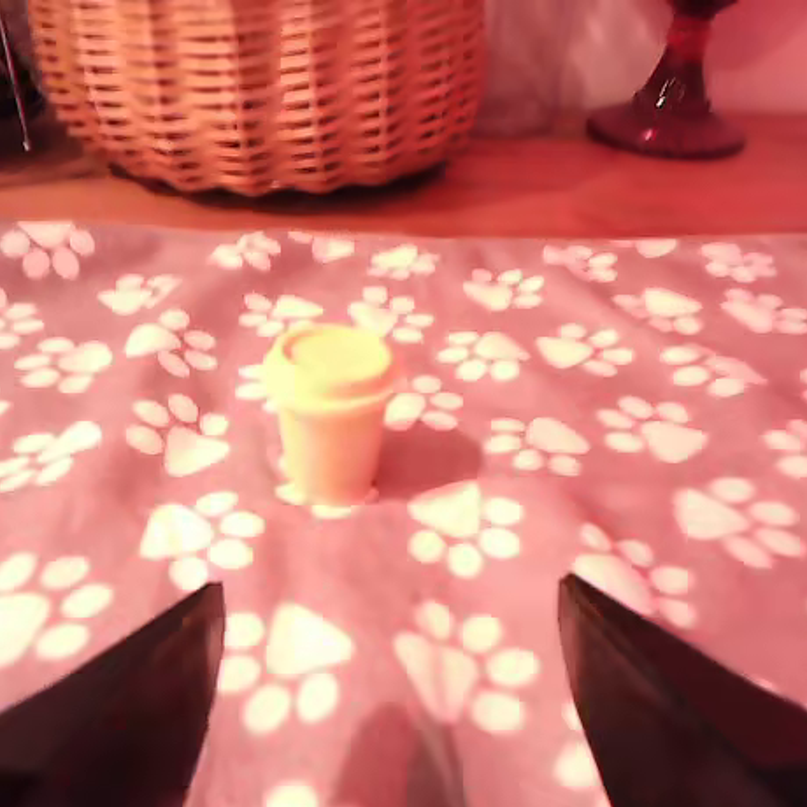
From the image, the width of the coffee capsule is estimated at 3 cm.
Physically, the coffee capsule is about 5 cm in length.
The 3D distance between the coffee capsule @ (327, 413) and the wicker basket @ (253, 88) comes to 20 cm.
